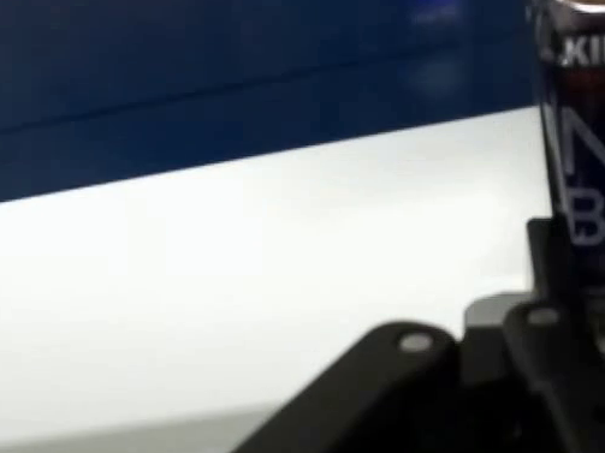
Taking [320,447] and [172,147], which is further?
[172,147]

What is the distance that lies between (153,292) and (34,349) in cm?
7.5

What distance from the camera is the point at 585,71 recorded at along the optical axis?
0.133 metres

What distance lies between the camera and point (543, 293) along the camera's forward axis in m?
0.133

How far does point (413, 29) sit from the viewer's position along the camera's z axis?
22.3 cm

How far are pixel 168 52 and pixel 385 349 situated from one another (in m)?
0.149

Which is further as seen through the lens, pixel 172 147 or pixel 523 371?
pixel 172 147

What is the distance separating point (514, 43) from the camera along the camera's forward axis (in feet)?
0.690

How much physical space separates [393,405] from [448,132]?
0.114 meters

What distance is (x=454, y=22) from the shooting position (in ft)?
0.720

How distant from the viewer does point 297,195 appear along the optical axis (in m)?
0.242

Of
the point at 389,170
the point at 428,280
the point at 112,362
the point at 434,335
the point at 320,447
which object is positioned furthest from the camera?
the point at 112,362

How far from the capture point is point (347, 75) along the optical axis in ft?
0.736

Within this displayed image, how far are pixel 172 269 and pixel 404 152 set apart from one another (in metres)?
0.098

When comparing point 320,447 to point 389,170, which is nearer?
point 320,447

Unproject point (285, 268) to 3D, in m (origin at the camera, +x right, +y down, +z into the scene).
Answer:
(-0.005, 0.013, 0.290)

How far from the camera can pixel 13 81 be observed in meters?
0.263

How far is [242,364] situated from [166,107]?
0.175 meters

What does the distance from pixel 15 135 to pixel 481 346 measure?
166mm

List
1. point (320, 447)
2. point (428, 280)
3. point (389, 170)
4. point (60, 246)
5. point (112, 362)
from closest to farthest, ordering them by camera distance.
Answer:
point (320, 447) → point (389, 170) → point (60, 246) → point (428, 280) → point (112, 362)

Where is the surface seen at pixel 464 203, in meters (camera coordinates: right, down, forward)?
(0.046, -0.006, 0.247)

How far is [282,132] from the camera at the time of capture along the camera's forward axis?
224mm

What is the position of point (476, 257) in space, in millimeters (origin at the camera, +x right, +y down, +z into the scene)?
(57, 10, 284)
